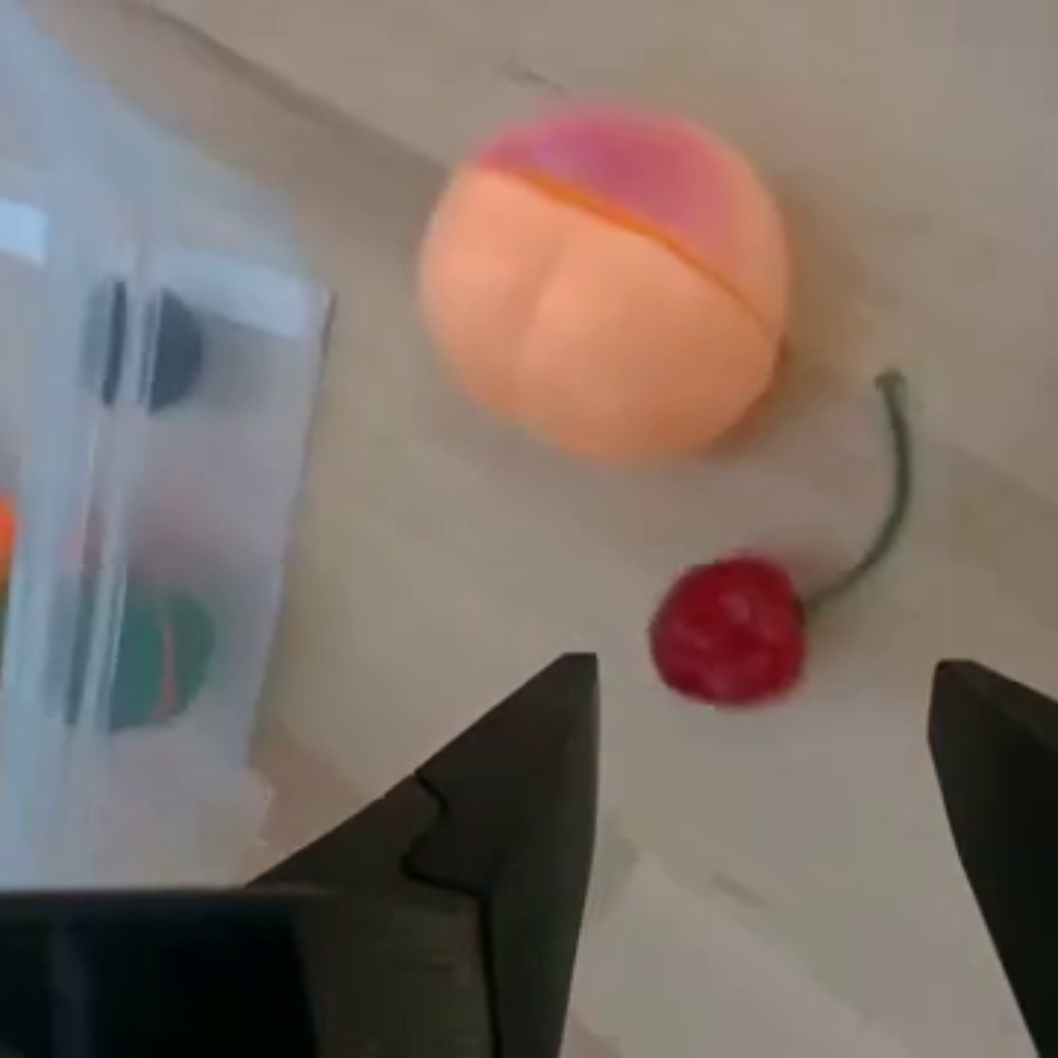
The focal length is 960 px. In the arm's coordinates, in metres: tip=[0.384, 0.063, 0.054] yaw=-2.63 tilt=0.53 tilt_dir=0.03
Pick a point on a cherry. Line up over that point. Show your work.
Cherry: at (730, 624)
Going straight down, the gripper lands at: (884, 614)
Offset right in the image ≈ -0.020 m
Offset up in the image ≈ 0.000 m
Image right, in the arm's axes = (cos(yaw), sin(yaw)) = (cos(-2.63), sin(-2.63)) = (-0.872, -0.490)
Image up, in the arm's axes = (-sin(yaw), cos(yaw)) = (0.490, -0.872)
Move = offset right × image right + offset up × image up = -0.020 × (-0.872, -0.490) + 0.000 × (0.490, -0.872) = (0.017, 0.010) m
New position = tip + move = (0.384, 0.063) + (0.017, 0.010) = (0.401, 0.073) m
Distance to move = √(0.017² + 0.010²) = 0.01972 m
Lined up to begin with (within 0.02 m)? 0.01972 < 0.02, so yes
